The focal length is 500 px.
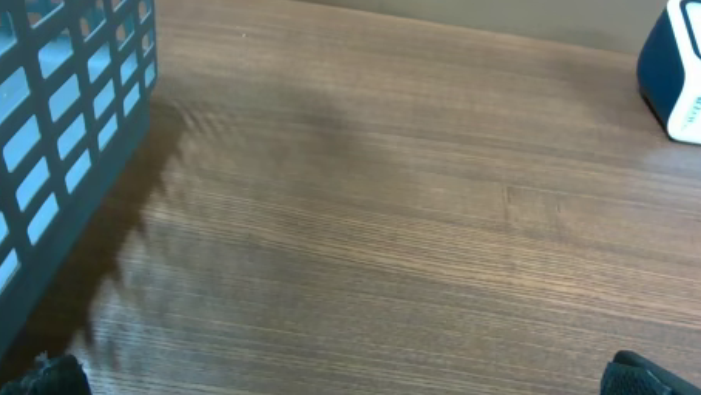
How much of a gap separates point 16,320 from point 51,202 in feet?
0.20

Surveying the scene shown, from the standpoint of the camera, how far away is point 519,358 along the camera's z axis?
0.27m

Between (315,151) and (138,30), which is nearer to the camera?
(138,30)

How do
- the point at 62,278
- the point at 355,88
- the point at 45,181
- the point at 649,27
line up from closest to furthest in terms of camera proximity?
1. the point at 45,181
2. the point at 62,278
3. the point at 355,88
4. the point at 649,27

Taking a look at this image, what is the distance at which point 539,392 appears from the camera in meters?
0.25

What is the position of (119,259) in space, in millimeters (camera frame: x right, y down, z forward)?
(-135, 37, 290)

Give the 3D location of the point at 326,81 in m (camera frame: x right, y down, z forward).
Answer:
(-0.022, -0.107, 0.461)

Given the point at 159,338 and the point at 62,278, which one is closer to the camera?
the point at 159,338

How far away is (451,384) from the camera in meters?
0.25

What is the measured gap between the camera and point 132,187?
0.33 metres

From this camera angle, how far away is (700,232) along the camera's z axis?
0.35 m

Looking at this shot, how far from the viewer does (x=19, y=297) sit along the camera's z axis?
23.7 centimetres

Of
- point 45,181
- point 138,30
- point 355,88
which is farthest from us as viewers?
point 355,88

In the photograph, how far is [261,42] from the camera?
506mm

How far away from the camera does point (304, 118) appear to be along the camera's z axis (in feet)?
1.36

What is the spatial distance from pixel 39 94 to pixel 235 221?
0.14m

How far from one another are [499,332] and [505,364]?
0.065ft

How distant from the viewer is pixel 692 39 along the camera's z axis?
427mm

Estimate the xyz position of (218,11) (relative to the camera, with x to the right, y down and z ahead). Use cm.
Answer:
(-14.4, -20.3, 54.7)

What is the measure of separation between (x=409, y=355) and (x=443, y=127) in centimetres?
22.0

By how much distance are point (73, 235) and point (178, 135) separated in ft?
0.40

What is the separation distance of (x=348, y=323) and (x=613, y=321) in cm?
15.6

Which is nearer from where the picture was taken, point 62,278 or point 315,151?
point 62,278
